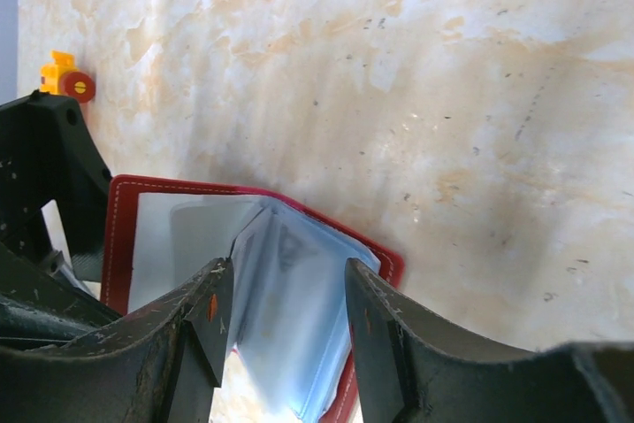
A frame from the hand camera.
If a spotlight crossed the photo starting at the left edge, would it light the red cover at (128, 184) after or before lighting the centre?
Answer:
Before
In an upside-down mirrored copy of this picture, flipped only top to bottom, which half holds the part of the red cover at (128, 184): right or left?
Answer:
Left
